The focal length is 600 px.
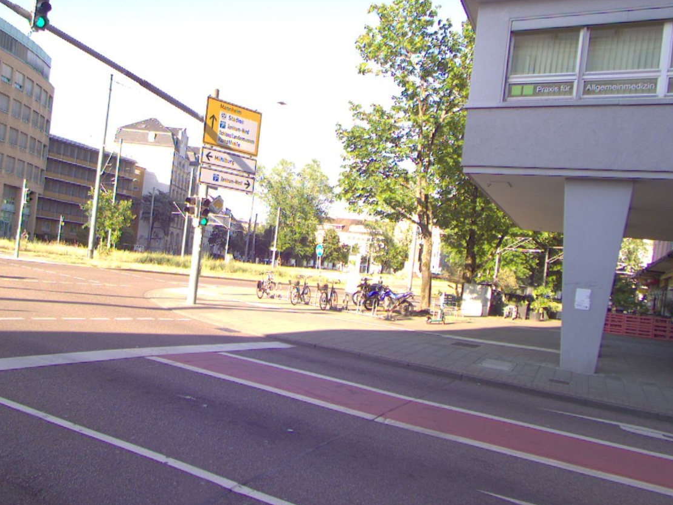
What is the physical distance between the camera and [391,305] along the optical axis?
922 inches

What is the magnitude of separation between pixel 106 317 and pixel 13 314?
209cm

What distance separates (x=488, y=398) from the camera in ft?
32.9

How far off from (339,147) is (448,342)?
1369 cm

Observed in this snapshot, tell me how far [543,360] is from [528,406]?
5.94 m

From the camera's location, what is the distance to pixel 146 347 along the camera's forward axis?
901 centimetres

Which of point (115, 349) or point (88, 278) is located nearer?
point (115, 349)

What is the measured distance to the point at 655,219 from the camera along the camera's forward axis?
62.8 feet

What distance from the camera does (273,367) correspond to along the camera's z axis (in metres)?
9.27

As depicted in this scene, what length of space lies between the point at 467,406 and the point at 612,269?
6.41 m

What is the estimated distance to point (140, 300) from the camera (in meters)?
17.2

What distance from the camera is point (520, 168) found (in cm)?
1420

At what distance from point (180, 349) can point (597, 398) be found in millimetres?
7079

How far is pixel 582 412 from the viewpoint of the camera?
1006 centimetres

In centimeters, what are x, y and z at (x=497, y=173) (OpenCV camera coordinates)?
(356, -172, 1438)

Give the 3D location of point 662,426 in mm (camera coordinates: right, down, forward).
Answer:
(4836, 2526, 9869)

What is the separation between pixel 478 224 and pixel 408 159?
1050 cm

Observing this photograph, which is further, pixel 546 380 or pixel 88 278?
pixel 88 278

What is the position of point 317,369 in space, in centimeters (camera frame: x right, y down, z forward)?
(-35, 186, 991)

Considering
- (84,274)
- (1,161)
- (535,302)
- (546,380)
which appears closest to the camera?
(546,380)

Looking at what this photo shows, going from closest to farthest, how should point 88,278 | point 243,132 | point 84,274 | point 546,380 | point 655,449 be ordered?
point 655,449 → point 546,380 → point 243,132 → point 88,278 → point 84,274

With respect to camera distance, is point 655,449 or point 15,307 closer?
point 655,449

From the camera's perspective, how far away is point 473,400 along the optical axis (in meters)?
9.47
